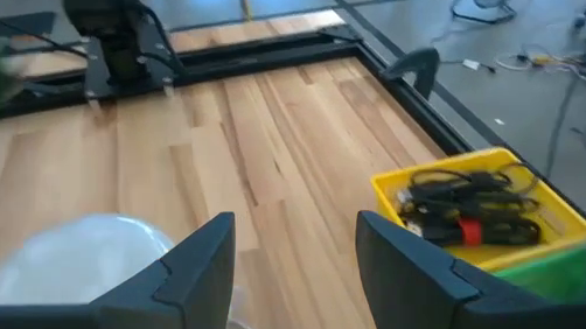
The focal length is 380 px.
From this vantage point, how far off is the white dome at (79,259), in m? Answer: I'd say 0.166 m.
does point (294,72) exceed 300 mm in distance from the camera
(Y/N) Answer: Y
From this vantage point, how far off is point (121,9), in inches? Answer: I'd say 17.9 in.
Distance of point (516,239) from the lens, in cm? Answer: It's roughly 36.2 cm from the lens.
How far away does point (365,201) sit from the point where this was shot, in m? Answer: I'd estimate 0.416 m.
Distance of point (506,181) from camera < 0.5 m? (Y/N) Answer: Y
